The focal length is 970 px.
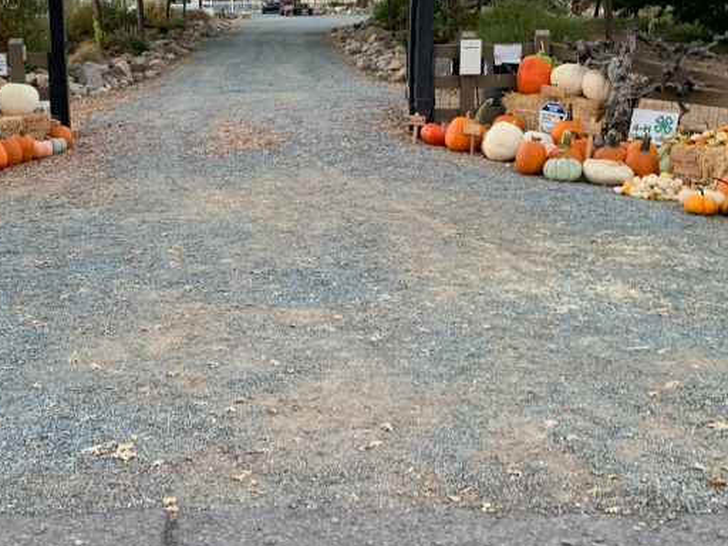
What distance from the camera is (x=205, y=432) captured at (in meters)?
3.98

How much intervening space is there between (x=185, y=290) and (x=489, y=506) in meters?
2.97

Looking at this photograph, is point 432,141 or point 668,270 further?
point 432,141

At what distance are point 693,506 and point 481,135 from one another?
7.87 meters

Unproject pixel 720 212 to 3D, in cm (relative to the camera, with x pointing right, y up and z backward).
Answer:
(292, 52, -837)

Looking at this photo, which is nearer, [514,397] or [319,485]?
[319,485]

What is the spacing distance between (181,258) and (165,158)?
4408 mm

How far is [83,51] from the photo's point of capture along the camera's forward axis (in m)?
21.7

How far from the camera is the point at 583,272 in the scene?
654cm

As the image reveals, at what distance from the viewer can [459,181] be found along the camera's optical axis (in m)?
9.63

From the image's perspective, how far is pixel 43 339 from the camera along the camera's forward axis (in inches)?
198

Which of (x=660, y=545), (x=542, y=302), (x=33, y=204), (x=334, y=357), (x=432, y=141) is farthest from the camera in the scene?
(x=432, y=141)

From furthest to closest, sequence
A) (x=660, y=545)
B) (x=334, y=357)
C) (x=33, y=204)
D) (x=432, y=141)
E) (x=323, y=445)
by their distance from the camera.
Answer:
1. (x=432, y=141)
2. (x=33, y=204)
3. (x=334, y=357)
4. (x=323, y=445)
5. (x=660, y=545)

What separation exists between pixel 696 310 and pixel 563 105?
557 centimetres

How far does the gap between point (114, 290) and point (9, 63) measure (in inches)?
267

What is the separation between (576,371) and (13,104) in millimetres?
8580

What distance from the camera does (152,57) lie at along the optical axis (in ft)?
76.6

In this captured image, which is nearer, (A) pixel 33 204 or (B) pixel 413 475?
(B) pixel 413 475

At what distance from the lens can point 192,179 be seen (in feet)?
31.6

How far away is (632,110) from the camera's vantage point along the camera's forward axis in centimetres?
1040

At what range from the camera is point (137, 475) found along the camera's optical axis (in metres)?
3.63

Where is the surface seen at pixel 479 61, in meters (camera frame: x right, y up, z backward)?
(1.41, 2.60, -11.95)

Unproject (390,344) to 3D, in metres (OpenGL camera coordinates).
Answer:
(0.13, -0.37, -5.07)
